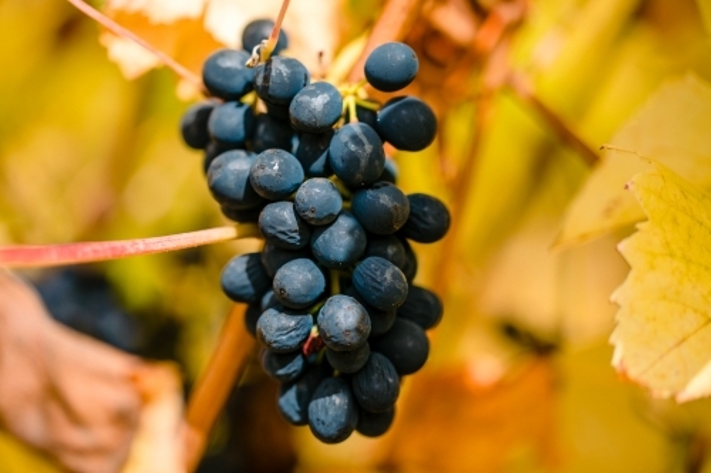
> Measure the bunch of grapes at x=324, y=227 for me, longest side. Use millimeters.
About 111 millimeters.
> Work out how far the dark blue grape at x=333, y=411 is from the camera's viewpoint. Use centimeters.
About 27.5 centimeters.
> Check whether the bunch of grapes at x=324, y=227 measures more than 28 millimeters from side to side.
Yes.
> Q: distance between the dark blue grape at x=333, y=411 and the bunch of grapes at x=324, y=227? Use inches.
About 1.9 inches.
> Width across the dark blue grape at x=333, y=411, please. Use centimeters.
About 1.3 centimeters.
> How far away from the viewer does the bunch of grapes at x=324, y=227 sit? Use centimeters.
About 27.1 centimeters.
